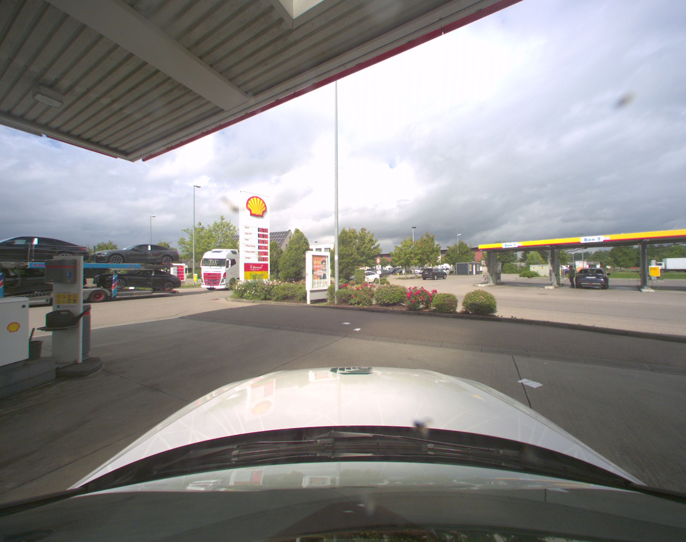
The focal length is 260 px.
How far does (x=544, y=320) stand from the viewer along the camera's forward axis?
23.1 feet

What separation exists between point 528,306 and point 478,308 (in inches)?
201

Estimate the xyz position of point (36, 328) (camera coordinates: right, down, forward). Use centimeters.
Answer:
(-437, 81, 360)

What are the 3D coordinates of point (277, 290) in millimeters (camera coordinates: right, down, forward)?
(-3744, 1091, 13706)

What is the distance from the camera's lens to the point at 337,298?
1180 cm

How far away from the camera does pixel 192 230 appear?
68458 millimetres

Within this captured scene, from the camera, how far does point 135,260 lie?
16.8 meters

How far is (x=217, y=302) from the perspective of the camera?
48.5 ft

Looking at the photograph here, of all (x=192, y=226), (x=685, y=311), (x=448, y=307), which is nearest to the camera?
(x=448, y=307)

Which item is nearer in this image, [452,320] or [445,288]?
[452,320]

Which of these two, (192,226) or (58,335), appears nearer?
(58,335)

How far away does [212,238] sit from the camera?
59.9 metres

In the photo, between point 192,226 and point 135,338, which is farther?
point 192,226

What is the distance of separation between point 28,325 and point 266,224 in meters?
15.4

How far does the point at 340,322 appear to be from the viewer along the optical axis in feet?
25.8

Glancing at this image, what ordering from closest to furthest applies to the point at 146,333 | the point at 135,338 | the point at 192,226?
the point at 135,338 < the point at 146,333 < the point at 192,226

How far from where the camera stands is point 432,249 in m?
40.8

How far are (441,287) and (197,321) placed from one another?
18.5m

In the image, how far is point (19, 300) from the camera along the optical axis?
11.1 feet

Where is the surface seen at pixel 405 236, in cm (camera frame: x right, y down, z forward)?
(861, -480, 3843)

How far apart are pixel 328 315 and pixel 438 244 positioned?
3642 centimetres

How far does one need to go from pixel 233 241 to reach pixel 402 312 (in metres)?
60.2

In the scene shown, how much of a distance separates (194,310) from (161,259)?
941 centimetres
